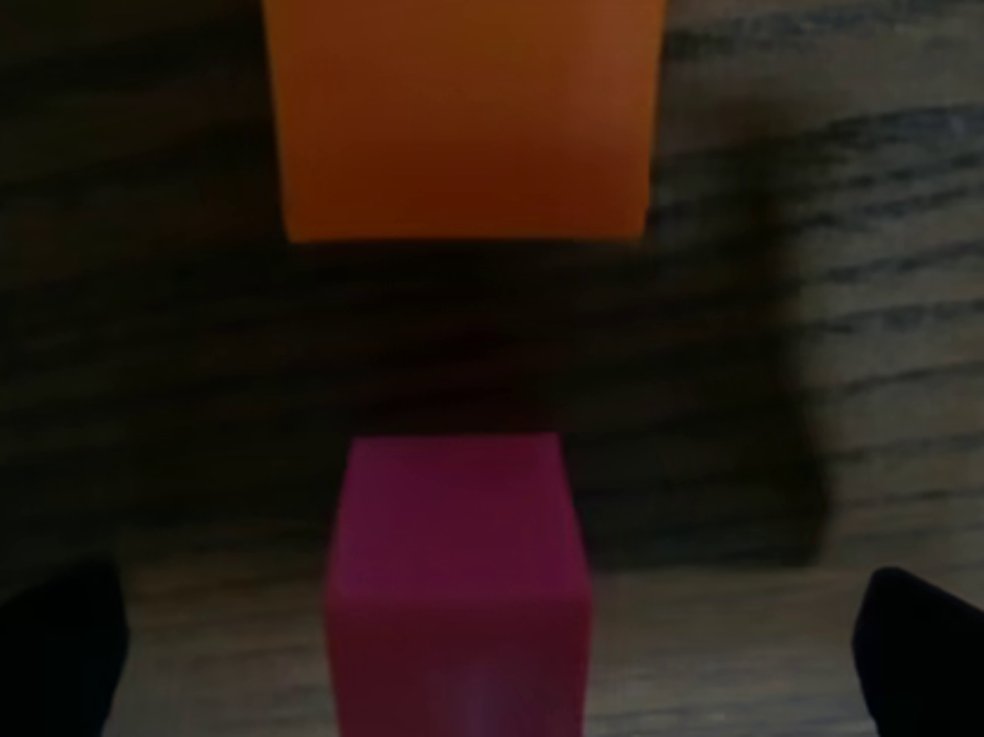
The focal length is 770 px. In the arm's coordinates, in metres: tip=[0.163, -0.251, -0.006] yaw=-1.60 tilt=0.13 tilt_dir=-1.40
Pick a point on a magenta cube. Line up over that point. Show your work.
Magenta cube: pixel (456, 589)
Where the gripper would land: (478, 562)
Error right in the image ≈ -0.004 m
Error up in the image ≈ 0.022 m, after correcting for the viewing angle (in raw pixels, the point is below the landing spot)
Image right, in the arm's axes = (cos(yaw), sin(yaw)) = (cos(-1.60), sin(-1.60)) = (-0.029, -1.000)
Image up, in the arm's axes = (-sin(yaw), cos(yaw)) = (1.000, -0.029)
Move = error right · image right + error up · image up = -0.004 · (-0.029, -1.000) + 0.022 · (1.000, -0.029) = (0.022, 0.003) m
New position = tip + move = (0.163, -0.251) + (0.022, 0.003) = (0.185, -0.248) m
Distance to move = √(0.022² + 0.003²) = 0.022 m
Lined up already (within 0.02 m)? 0.022 ≥ 0.02, so no
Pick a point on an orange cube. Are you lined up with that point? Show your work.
Orange cube: pixel (466, 67)
Where the gripper would land: (478, 562)
Error right in the image ≈ -0.001 m
Error up in the image ≈ 0.068 m
Image right, in the arm's axes = (cos(yaw), sin(yaw)) = (cos(-1.60), sin(-1.60)) = (-0.029, -1.000)
Image up, in the arm's axes = (-sin(yaw), cos(yaw)) = (1.000, -0.029)
Move = error right · image right + error up · image up = -0.001 · (-0.029, -1.000) + 0.068 · (1.000, -0.029) = (0.068, -0.001) m
New position = tip + move = (0.163, -0.251) + (0.068, -0.001) = (0.231, -0.252) m
Distance to move = √(0.068² + (-0.001)²) = 0.068 m
Lined up (within 0.02 m)? 0.068 ≥ 0.02, so no
